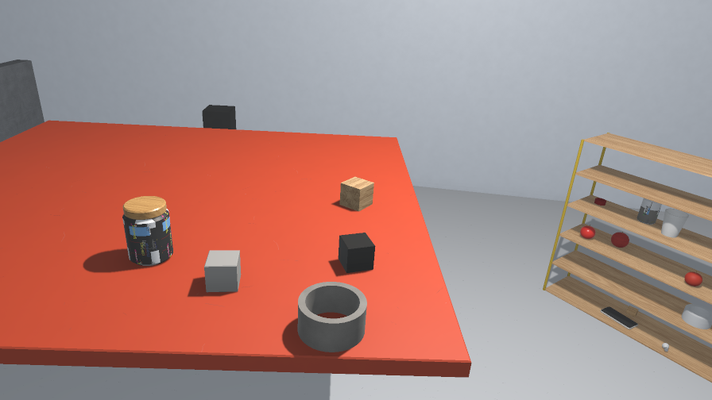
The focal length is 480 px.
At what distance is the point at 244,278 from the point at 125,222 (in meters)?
0.21

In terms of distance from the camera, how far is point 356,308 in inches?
27.17

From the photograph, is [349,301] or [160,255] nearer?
[349,301]

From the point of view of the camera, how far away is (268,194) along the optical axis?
43.47 inches

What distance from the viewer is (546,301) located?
7.755 feet

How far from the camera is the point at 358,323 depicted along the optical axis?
0.64 meters

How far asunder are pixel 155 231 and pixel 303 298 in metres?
0.29

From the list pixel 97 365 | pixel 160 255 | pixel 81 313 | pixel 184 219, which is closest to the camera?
pixel 97 365

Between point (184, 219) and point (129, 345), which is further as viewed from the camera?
point (184, 219)

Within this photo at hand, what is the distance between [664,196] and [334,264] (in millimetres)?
1760

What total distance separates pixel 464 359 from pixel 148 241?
526 millimetres

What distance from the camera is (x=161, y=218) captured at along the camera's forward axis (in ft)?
2.58

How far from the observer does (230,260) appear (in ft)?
2.45

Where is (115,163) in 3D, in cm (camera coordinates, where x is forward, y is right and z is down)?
(122.7, -61.6, -9.5)

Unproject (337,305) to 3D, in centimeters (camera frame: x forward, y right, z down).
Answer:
(71.4, -2.8, 15.8)

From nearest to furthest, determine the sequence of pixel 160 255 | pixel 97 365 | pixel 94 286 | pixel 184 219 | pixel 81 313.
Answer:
pixel 97 365, pixel 81 313, pixel 94 286, pixel 160 255, pixel 184 219

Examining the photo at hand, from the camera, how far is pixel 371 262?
2.709ft

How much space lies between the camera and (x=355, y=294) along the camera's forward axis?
686mm

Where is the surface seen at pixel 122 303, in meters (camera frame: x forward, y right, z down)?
(0.711, -0.346, 0.154)

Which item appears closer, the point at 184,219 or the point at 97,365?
the point at 97,365

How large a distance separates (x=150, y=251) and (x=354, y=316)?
376 millimetres

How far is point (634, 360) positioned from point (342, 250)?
1.78 m

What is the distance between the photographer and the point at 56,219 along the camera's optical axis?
93.6 centimetres
